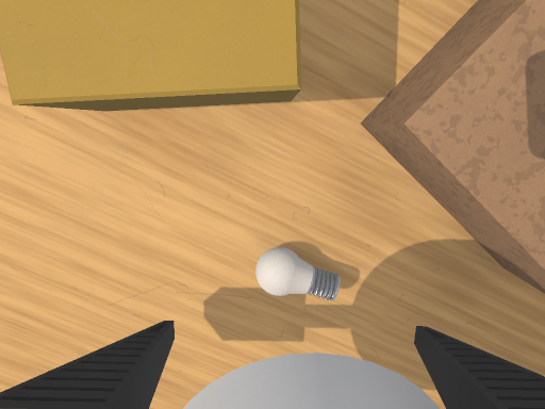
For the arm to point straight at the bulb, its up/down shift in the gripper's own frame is 2.6 cm up.
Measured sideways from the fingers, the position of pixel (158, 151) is 5.6 cm left.
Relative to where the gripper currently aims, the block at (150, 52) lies 3.9 cm left and 10.0 cm up.
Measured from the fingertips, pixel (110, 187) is 9.8 cm away.
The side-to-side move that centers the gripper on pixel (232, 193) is 2.6 cm left.
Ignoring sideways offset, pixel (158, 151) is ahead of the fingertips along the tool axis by 1.7 cm.
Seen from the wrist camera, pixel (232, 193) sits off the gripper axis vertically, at 5.5 cm up.
